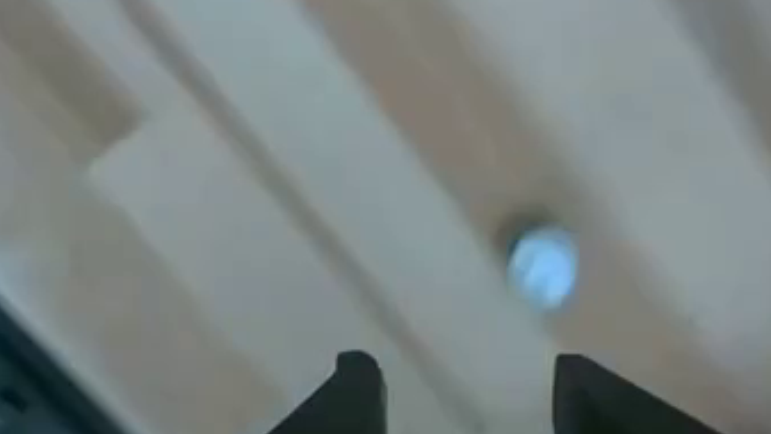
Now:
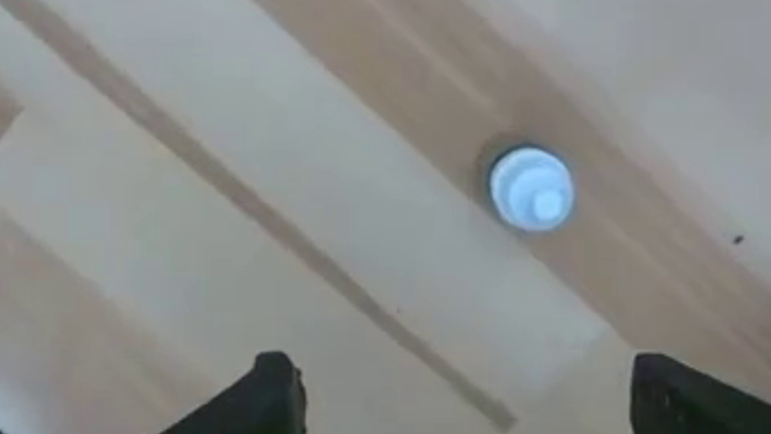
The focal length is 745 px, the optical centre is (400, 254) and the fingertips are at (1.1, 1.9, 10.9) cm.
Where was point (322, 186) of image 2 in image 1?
[375, 219]
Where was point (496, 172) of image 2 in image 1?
[520, 241]
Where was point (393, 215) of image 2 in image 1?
[427, 251]
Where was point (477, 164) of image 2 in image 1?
[502, 226]
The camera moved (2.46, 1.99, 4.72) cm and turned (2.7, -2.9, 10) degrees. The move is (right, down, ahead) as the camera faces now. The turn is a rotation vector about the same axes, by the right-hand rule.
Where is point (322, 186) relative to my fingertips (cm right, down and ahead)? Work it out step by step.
Match in image 1: (375, 219)
Lens distortion: small
With the camera's turn undone = (375, 219) rotated by (-2.7, 2.9, -10) degrees = (410, 256)
Disparity in x = 410 - 322 = 88 px
Pixels from centre = 410 - 400 = 10 px
Depth = (focal length × move right - pixels from centre × move ahead) / disparity = (745 × 2.46 - 10 × 4.72) / 88 = (1832.7 - 47.2) / 88 = 1785.5 / 88 = 20.3 cm
Right of the camera = (x - centre x) × depth / focal length = (322 - 400) × 20.3 / 745 = -2.1 cm
Down from the camera = (y - centre y) × depth / focal length = (186 - 254) × 20.3 / 745 = -1.9 cm
Offset = (right, down, depth) - fingertips = (-2.1, -1.9, 20.3) - (1.1, 1.9, 10.9) = (-3.2, -3.8, 9.4) cm
Would closing now pinch that exact spot? no
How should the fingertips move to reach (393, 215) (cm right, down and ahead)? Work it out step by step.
Match in image 1: (427, 251)
Lens distortion: small
With the camera's turn undone = (427, 251) rotated by (-2.7, 2.9, -10) degrees = (467, 278)
Disparity in x = 467 - 393 = 74 px
Pixels from centre = 467 - 400 = 67 px
Depth = (focal length × move right - pixels from centre × move ahead) / disparity = (745 × 2.46 - 67 × 4.72) / 74 = (1832.7 - 316.24) / 74 = 1516.46 / 74 = 20.5 cm
Right of the camera = (x - centre x) × depth / focal length = (393 - 400) × 20.5 / 745 = -0.2 cm
Down from the camera = (y - centre y) × depth / focal length = (215 - 254) × 20.5 / 745 = -1.1 cm
Offset = (right, down, depth) - fingertips = (-0.2, -1.1, 20.5) - (1.1, 1.9, 10.9) = (-1.3, -3.0, 9.6) cm
Would closing now pinch that exact spot? no
